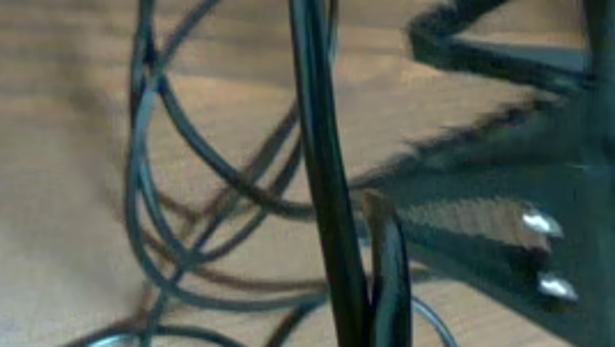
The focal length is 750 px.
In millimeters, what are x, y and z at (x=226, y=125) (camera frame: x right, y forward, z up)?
(-36, 343, 22)

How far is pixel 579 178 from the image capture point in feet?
0.444

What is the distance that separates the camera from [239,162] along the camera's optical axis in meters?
0.344

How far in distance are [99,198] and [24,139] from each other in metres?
0.038

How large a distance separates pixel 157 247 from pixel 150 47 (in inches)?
3.45

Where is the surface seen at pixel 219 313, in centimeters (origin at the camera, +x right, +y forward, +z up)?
(-3.7, 32.8, -6.0)

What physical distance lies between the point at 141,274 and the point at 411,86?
0.170 meters

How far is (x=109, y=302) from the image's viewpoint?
30.9 centimetres

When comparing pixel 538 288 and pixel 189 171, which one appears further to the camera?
pixel 189 171

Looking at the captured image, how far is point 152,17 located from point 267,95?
6.3cm

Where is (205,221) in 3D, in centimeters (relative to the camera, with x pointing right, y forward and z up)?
(-4.4, 33.2, -2.1)

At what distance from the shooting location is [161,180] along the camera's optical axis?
32.6 centimetres

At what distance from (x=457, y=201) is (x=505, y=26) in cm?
29.3

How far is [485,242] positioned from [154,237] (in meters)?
0.177

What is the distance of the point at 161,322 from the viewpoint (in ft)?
1.038

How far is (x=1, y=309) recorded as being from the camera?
29.2 cm

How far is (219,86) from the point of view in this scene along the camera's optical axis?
0.345 metres

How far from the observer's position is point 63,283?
0.994 ft

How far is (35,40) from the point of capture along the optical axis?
0.313 meters
